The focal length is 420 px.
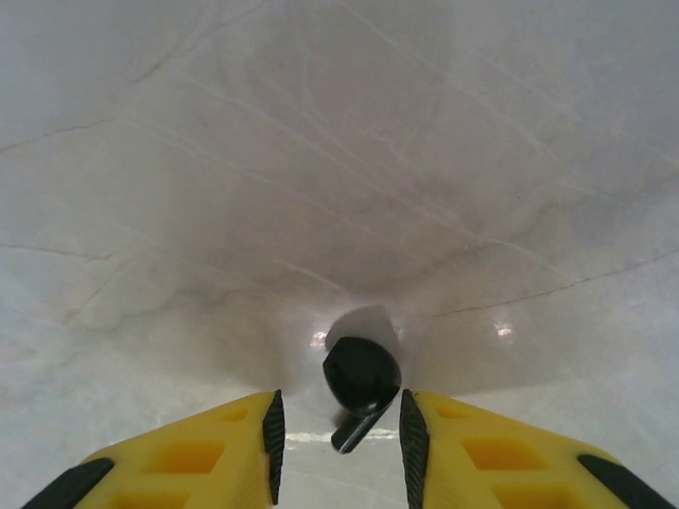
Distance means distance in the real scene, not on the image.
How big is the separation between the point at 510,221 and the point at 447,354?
1.29 inches

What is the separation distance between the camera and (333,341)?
0.092m

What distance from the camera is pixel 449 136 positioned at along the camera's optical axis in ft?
0.240

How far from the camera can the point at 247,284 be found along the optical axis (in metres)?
0.087

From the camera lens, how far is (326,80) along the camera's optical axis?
7.0cm

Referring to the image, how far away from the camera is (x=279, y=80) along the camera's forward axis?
0.070 m

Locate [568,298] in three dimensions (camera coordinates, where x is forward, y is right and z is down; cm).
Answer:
(8.5, 4.8, 0.9)

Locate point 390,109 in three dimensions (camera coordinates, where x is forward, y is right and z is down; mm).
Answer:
(72, 10, -25)

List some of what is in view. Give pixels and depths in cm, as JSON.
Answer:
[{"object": "table", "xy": [319, 159], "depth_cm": 7.6}, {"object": "black earbud", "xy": [361, 375], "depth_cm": 8.8}]

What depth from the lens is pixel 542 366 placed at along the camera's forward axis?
3.64 inches

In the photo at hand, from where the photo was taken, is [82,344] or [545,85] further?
[82,344]

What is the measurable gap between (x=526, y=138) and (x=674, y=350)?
0.195 ft

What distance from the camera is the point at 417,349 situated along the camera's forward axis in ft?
0.302

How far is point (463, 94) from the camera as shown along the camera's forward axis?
0.070 m

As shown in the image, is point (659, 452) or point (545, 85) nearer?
point (545, 85)

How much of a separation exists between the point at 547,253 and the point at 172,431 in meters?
0.077

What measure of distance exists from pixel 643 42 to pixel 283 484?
124 mm
